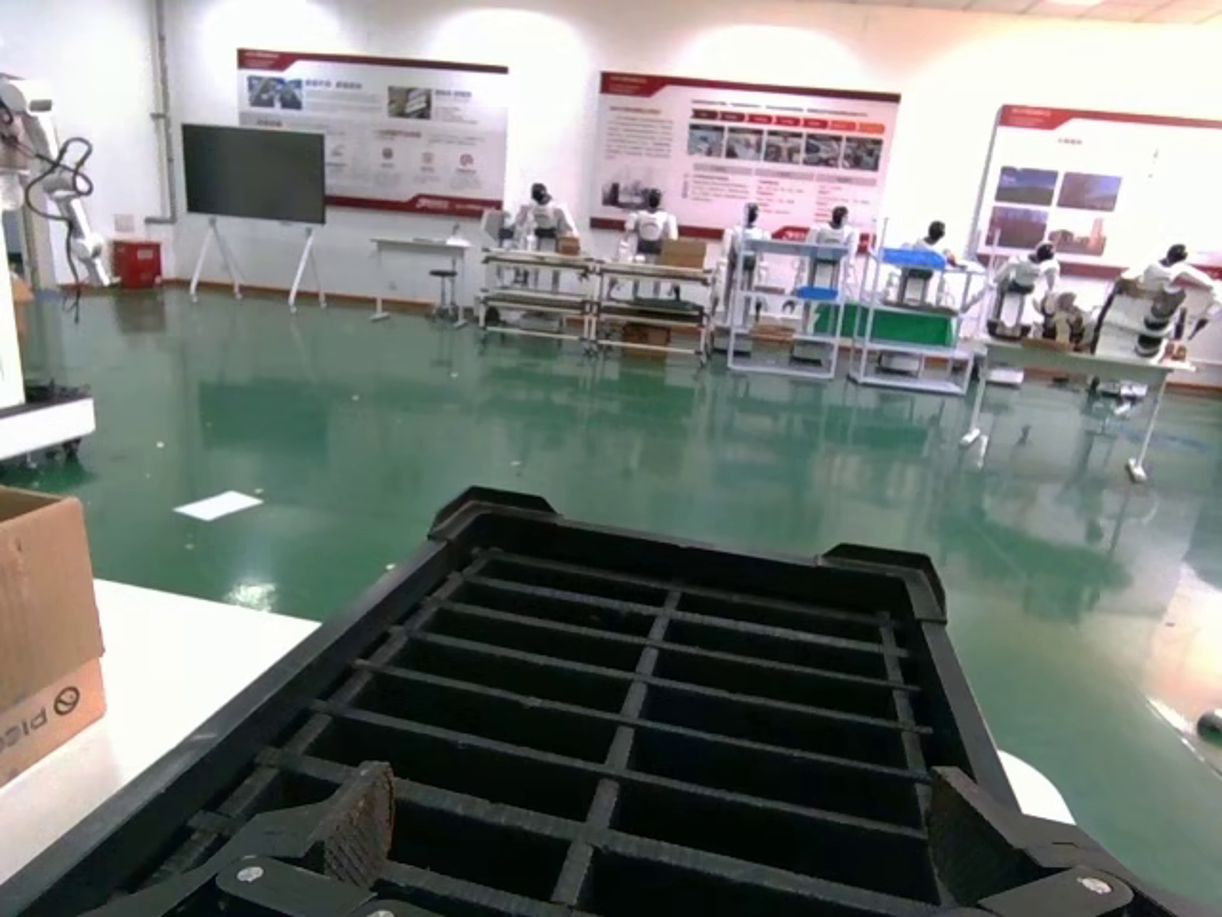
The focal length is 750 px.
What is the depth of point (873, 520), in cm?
310.1
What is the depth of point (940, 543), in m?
2.939
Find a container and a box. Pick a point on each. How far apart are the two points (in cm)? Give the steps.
Container: at (671, 631), depth: about 47.4 cm
Box: at (37, 610), depth: about 46.1 cm
Offset in the image plane: about 39.6 cm
Depth offset = 47.4 - 46.1 = 1.3 cm
Distance = sqrt(offset in the image plane^2 + depth offset^2) = sqrt(39.6^2 + 1.3^2) = 39.6 cm
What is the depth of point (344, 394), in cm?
432.8
